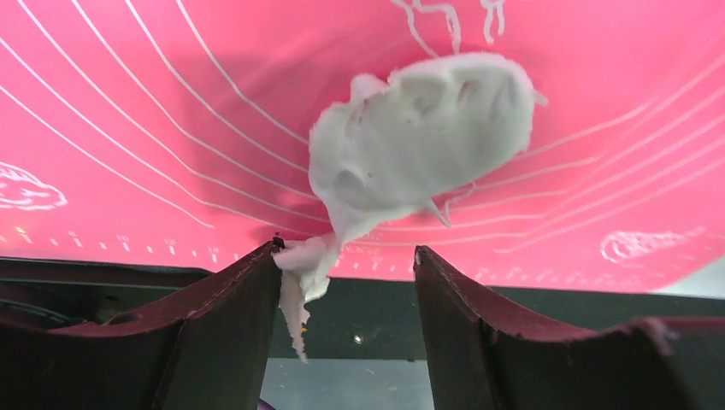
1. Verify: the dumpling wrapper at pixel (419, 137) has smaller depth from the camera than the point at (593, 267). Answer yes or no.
Yes.
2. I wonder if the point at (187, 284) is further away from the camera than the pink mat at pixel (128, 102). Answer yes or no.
Yes.
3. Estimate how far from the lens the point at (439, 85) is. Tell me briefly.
Somewhere near 3.9 inches.
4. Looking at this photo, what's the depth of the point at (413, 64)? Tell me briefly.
The camera is 4.0 inches from the point at (413, 64).
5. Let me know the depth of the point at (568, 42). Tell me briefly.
It's roughly 3.8 inches from the lens.
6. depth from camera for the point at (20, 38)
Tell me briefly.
Looks like 3.6 inches.
